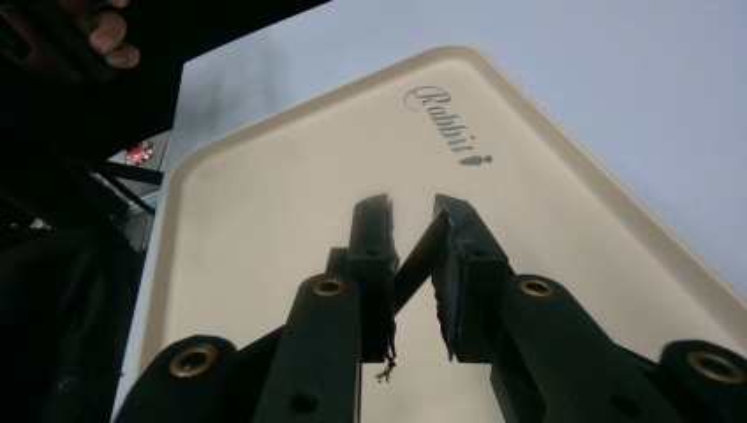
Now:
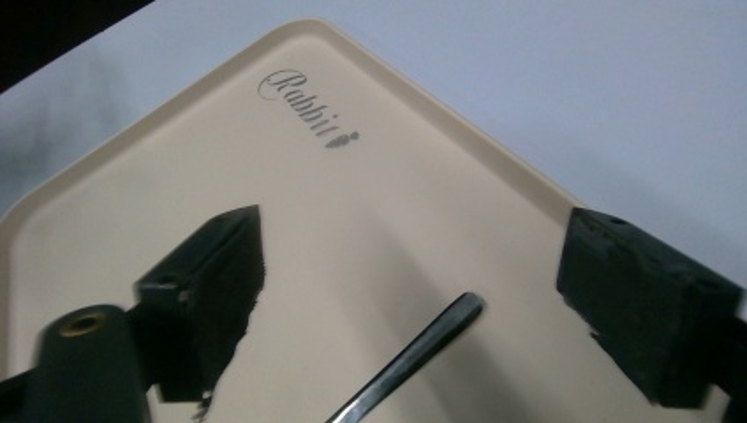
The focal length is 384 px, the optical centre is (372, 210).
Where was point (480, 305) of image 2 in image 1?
hidden
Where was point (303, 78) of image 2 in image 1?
[448, 97]
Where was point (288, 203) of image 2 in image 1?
[417, 203]
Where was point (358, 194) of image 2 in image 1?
[483, 210]
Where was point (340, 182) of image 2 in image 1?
[468, 196]
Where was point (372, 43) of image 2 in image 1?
[518, 78]
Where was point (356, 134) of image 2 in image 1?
[490, 158]
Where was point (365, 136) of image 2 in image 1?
[498, 161]
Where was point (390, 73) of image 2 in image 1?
[534, 110]
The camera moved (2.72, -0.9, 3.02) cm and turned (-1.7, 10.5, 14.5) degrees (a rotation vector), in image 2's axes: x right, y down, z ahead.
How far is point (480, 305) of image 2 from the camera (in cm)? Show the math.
In image 1: hidden, so can't triangulate
Depth ~ 14.9 cm
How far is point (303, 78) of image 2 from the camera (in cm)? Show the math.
In image 1: (448, 97)
Lens distortion: small
Corrected for the turn = (448, 97) rotated by (1.7, -10.5, -14.5) degrees = (346, 79)
Shift in x = 346 - 303 = 43 px
Pixels from centre = 346 - 372 = -26 px
Depth = (focal length * move right - pixels from centre * move ahead) / shift = (384 * 2.72 - (-26) * 3.02) / 43 = (1044.48 - (-78.52)) / 43 = 1123 / 43 = 26.1 cm
